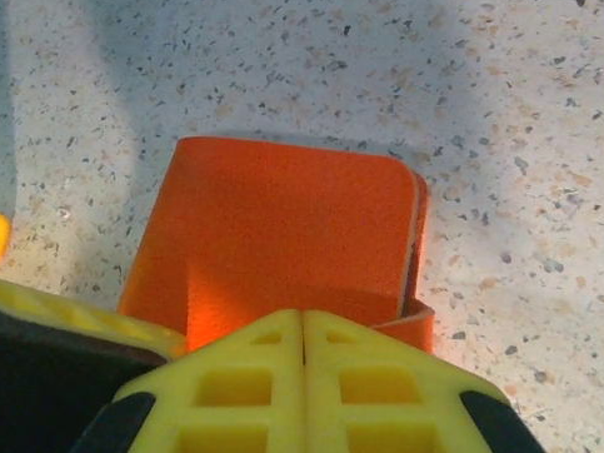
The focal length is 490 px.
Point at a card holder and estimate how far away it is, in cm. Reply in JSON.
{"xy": [284, 224], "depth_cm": 10.9}
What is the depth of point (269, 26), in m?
0.156
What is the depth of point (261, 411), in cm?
6.0
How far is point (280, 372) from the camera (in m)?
0.069
